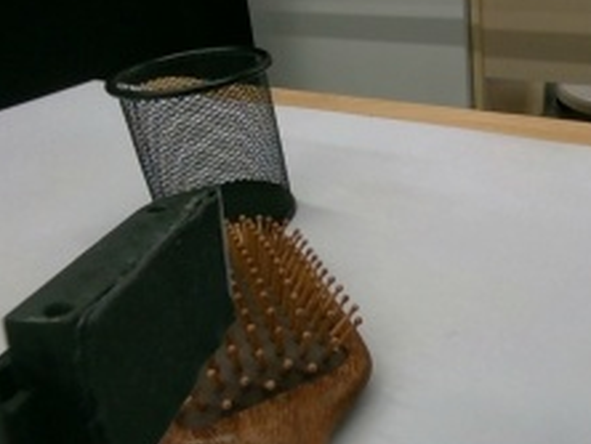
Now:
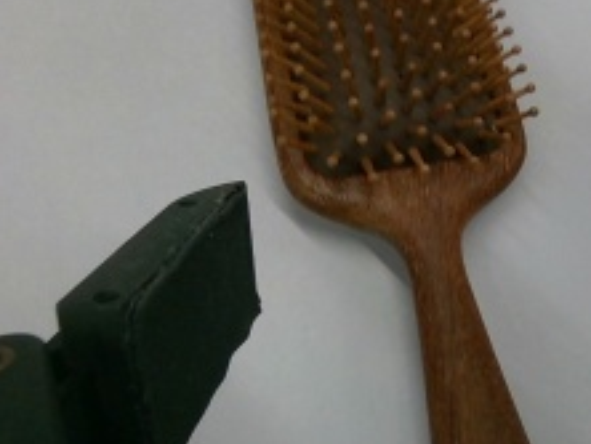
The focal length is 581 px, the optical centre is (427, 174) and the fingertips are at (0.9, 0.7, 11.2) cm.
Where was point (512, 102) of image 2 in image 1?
[346, 322]
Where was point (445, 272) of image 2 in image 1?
out of view
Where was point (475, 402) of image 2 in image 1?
out of view
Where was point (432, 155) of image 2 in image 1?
[285, 382]
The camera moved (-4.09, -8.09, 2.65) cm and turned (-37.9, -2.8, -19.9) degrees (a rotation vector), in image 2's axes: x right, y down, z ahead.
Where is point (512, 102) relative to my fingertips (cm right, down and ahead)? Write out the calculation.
In image 1: (346, 322)
Lens distortion: small
Without the rotation = (346, 322) rotated by (37.9, 2.8, 19.9) degrees = (394, -107)
Shift in y = -107 - 102 = -209 px
Pixels from centre = -107 - 174 = -281 px
Depth = (focal length · move down - pixels from centre · move ahead) / shift = (581 · (-8.09) - (-281) · 2.65) / (-209) = (-4700.29 - (-744.65)) / (-209) = -3955.64 / (-209) = 18.9 cm
Right of the camera = (x - centre x) · depth / focal length = (512 - 427) · 18.9 / 581 = 2.8 cm
Down from the camera = (y - centre y) · depth / focal length = (102 - 174) · 18.9 / 581 = -2.3 cm
From the fingertips = (right, down, depth) - fingertips = (2.8, -2.3, 18.9) - (0.9, 0.7, 11.2) = (1.9, -3.0, 7.7) cm
If I closed now, would that point be between the fingertips? no
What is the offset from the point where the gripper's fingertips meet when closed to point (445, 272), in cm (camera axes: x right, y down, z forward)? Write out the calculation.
In image 1: out of view, so can't triangulate
Depth ≈ 17.2 cm
Right of the camera = (x - centre x) · depth / focal length = (445 - 427) · 17.2 / 581 = 0.5 cm
Down from the camera = (y - centre y) · depth / focal length = (272 - 174) · 17.2 / 581 = 2.9 cm
From the fingertips = (right, down, depth) - fingertips = (0.5, 2.9, 17.2) - (0.9, 0.7, 11.2) = (-0.4, 2.2, 6.0) cm
If I closed now, would that point be between the fingertips? no
